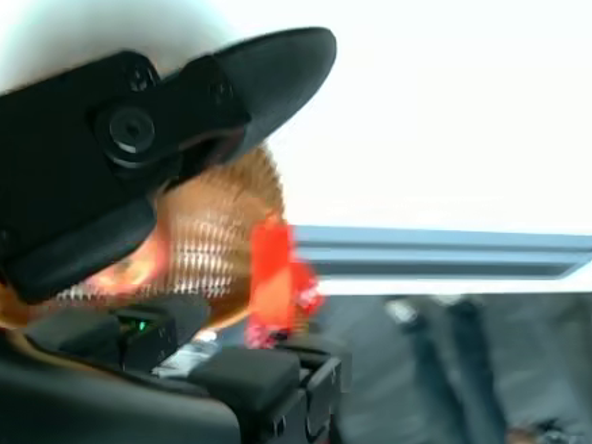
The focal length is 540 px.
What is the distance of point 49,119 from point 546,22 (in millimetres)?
329

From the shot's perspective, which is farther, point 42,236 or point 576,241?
point 576,241

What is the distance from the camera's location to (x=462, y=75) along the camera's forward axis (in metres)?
0.35

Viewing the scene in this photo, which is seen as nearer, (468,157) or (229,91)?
(229,91)

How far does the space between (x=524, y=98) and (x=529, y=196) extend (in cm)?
14.5

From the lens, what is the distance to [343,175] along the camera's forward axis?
40.7cm

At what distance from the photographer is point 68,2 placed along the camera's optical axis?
240mm

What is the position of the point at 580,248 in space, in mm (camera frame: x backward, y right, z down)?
(-640, 325, 32)

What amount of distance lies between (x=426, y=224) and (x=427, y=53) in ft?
0.68

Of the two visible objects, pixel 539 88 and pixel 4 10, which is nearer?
pixel 4 10

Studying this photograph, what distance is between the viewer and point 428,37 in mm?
317

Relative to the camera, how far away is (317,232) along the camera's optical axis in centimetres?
46.7

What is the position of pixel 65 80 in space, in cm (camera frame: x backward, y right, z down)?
(-7.9, -3.4, -2.1)

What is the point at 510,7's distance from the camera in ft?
1.03

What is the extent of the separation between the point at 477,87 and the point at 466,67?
2.4cm

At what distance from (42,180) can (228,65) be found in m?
0.04

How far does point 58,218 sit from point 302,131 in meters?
0.29

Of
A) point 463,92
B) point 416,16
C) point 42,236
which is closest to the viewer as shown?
point 42,236

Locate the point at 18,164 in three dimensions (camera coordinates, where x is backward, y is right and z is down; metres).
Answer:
(-0.072, -0.039, -0.008)

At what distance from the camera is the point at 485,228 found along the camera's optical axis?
0.54 m

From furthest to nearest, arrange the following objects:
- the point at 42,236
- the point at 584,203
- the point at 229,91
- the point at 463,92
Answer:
1. the point at 584,203
2. the point at 463,92
3. the point at 229,91
4. the point at 42,236

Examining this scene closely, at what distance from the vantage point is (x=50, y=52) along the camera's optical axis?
0.26m

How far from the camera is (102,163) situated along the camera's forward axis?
0.256 ft
